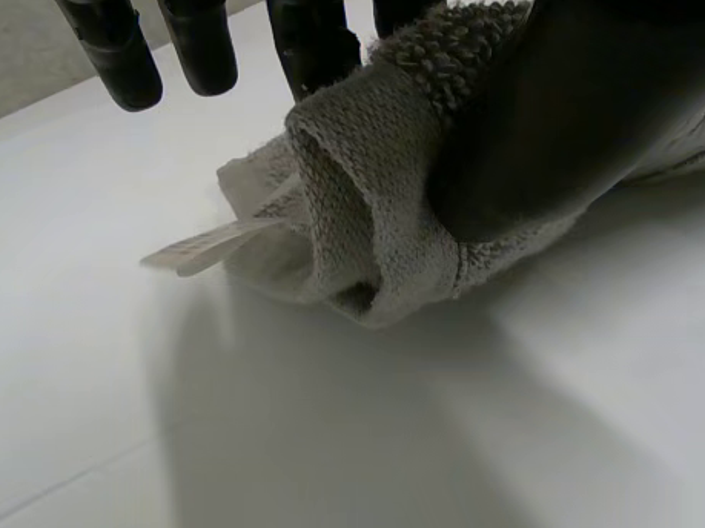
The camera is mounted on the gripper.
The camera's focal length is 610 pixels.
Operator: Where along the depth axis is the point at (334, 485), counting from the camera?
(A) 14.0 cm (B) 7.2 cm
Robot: A
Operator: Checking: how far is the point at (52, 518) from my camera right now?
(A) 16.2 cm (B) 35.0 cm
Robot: A
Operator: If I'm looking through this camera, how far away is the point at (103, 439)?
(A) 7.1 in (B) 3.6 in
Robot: A
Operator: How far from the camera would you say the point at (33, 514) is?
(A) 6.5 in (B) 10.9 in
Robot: A
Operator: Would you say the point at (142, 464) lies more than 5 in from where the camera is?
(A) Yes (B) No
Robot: A
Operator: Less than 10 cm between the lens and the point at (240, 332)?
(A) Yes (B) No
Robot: B
